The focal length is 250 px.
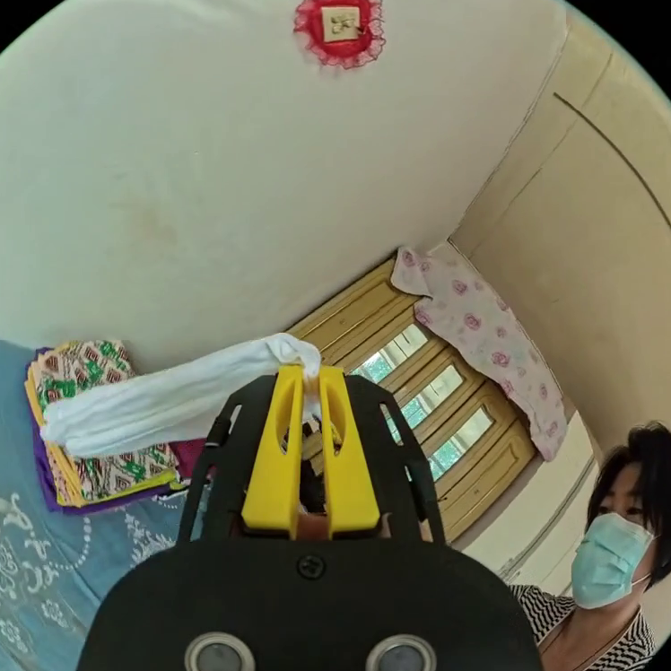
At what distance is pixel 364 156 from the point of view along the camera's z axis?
76.3cm

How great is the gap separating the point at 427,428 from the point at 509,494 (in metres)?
0.76

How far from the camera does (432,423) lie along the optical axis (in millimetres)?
1377

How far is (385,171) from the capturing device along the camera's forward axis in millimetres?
905

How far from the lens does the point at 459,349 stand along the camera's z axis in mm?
1445

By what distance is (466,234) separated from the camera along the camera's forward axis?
2.07m

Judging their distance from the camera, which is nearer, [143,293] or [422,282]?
[143,293]

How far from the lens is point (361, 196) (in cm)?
95.7

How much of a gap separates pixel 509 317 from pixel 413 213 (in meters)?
0.95

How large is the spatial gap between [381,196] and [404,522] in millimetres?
1219

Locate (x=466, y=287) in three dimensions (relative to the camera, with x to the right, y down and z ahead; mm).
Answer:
(897, -350, 1619)

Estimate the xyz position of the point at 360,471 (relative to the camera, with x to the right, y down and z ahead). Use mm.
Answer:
(8, 41, 70)

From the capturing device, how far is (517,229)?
5.070ft

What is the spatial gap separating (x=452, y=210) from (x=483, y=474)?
1.84 m

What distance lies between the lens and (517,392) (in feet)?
4.25

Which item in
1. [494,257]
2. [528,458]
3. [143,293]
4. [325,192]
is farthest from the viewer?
[494,257]

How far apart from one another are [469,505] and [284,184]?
1824mm

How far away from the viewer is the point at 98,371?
377 millimetres

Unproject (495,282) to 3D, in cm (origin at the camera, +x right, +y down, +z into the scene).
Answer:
(148.8, -53.6, 209.4)

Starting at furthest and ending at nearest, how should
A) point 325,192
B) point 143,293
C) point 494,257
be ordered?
point 494,257 → point 325,192 → point 143,293

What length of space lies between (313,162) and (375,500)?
822mm

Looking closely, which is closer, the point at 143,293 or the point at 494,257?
the point at 143,293

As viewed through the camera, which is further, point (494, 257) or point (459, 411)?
point (494, 257)
